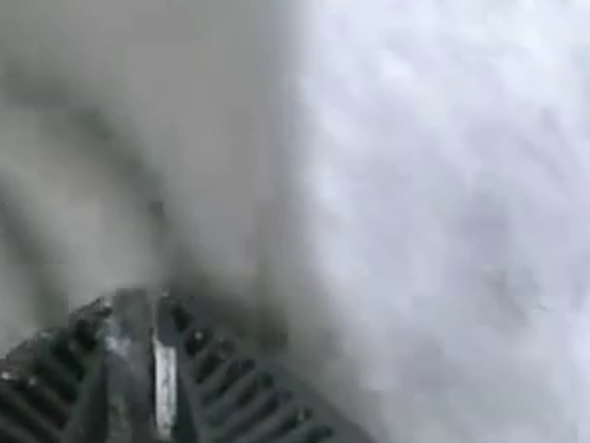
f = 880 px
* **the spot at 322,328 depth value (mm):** 164
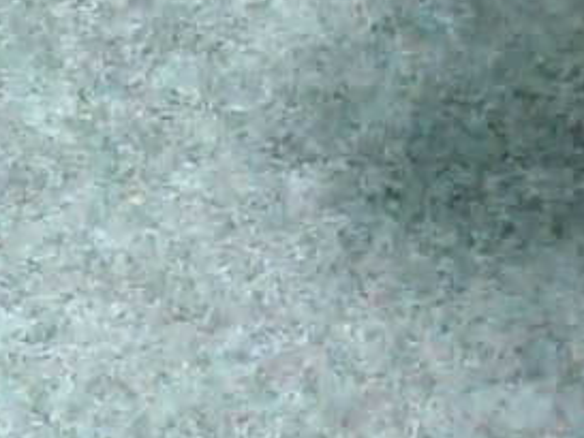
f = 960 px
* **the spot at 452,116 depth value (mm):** 177
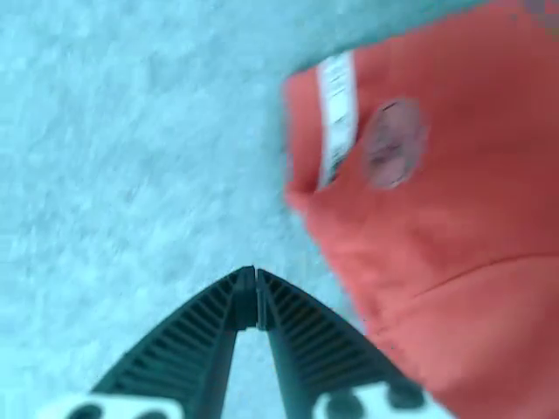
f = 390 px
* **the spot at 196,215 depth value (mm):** 197
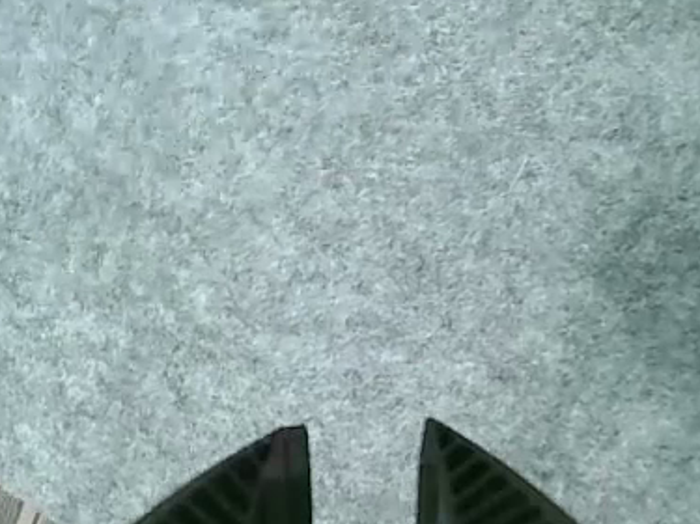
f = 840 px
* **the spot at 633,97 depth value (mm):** 199
